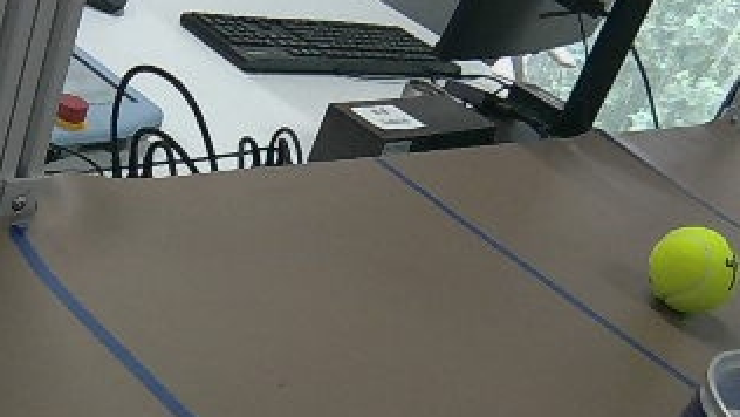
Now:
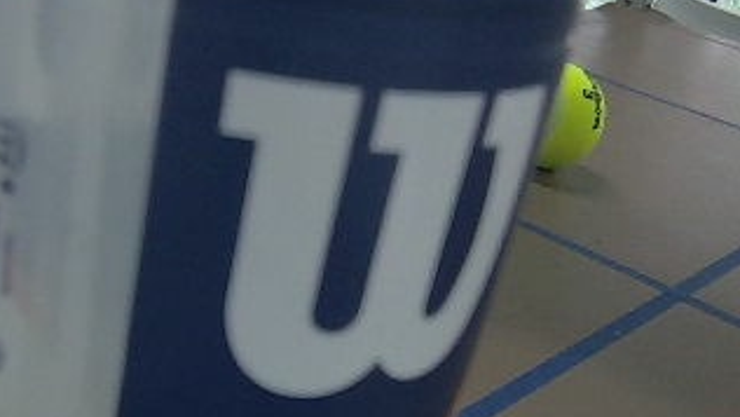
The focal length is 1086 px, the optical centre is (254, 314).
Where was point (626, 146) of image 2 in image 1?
[738, 292]
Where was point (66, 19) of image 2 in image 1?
out of view
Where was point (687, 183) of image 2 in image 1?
out of view
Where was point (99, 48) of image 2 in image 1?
out of view
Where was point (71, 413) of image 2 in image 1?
out of view
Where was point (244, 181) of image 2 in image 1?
out of view
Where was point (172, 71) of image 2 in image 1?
out of view
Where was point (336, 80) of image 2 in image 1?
out of view
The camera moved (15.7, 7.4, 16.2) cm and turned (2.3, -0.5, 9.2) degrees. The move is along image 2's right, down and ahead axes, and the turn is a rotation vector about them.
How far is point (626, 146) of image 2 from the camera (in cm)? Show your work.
Match in image 1: (738, 292)
Lens distortion: small
Without the rotation = (738, 292) rotated by (-2.3, 0.5, -9.2) degrees = (742, 257)
Disparity in x = 742 - 626 = 116 px
Pixels from centre = 742 - 254 = 488 px
Depth = (focal length * move right - pixels from centre * move ahead) / disparity = (1086 * 15.7 - 488 * 16.2) / 116 = (17050.2 - 7905.6) / 116 = 9144.6 / 116 = 78.8 cm
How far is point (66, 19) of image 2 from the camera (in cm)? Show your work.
Match in image 1: out of view, so can't triangulate
Depth by eye: about 9.1 cm
